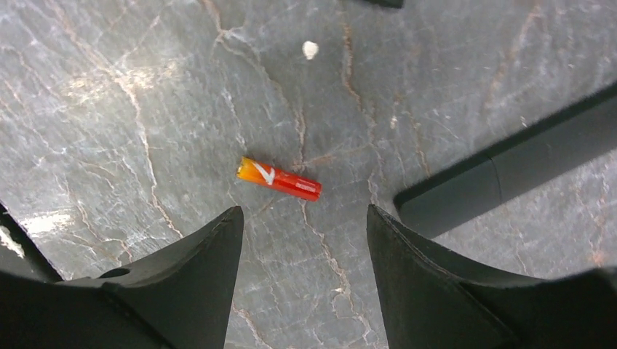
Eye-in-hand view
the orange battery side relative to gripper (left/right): Left
